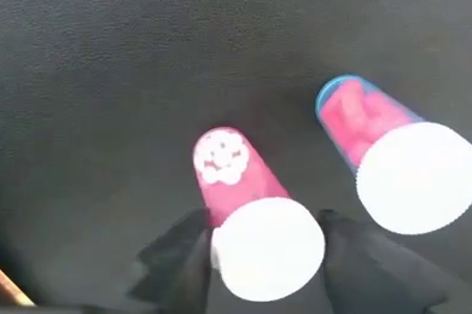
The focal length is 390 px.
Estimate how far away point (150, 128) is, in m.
0.146
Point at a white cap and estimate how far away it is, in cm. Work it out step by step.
Pixel: (418, 176)
Opposite edges: (376, 221), (460, 137)
Apparent size = sqrt((460 - 376)^2 + (221 - 137)^2) = 119 px
True size ≈ 2.7 cm
Depth = focal length * true size / apparent size = 390 * 2.7 / 119 = 8.8 cm
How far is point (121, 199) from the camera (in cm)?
15.8
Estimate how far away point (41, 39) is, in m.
0.130
